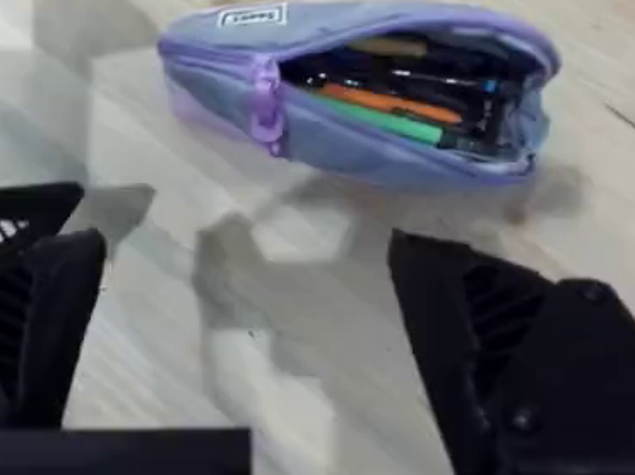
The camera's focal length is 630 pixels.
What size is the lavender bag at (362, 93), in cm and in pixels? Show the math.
True size ≈ 18.9 cm
Opposite edges: (190, 93), (540, 93)
Size in the image = 540 - 190 = 350 px
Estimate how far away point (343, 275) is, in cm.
40.2
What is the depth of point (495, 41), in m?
0.294
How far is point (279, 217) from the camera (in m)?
0.407
